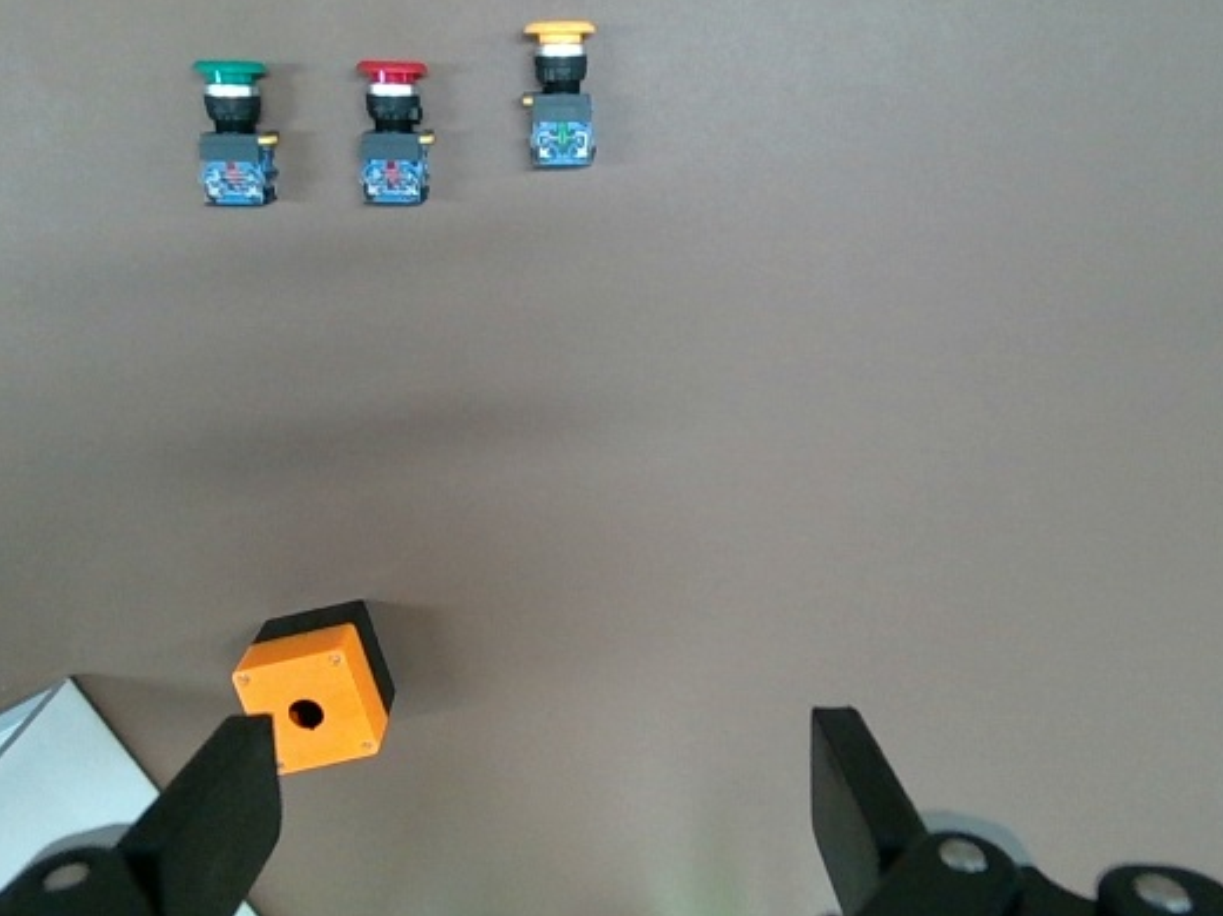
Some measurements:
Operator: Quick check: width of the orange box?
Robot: 9.2 cm
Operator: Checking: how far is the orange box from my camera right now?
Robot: 55.4 cm
